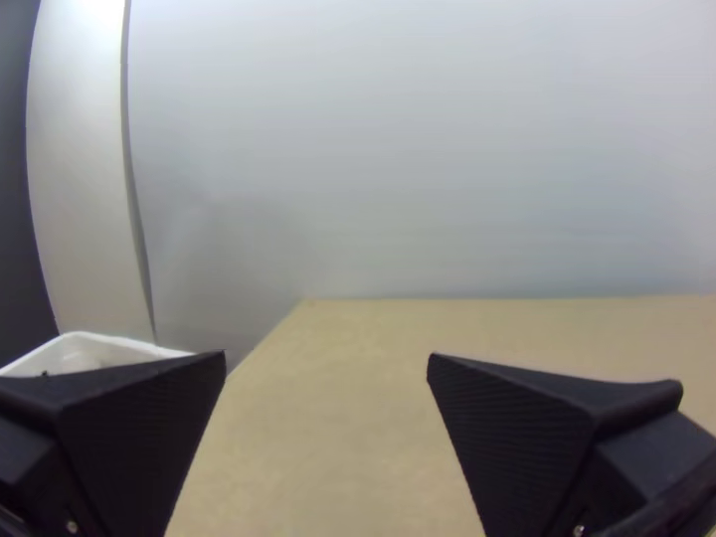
200 mm: is the spot at (421,306) farther than that from the camera? Return a boolean.
true
How far into the scene is the spot at (146,137), counting from the camera?
570 mm
Nearer to camera: the spot at (525,174), or the spot at (331,473)?
the spot at (331,473)
Of the two, the spot at (358,451) and the spot at (365,113), which one is farther back?
the spot at (365,113)
Tell me the distance from the viewpoint to the spot at (401,256).
569 mm
Any idea how far the spot at (525,174) is from the spot at (401,256)?
253 mm
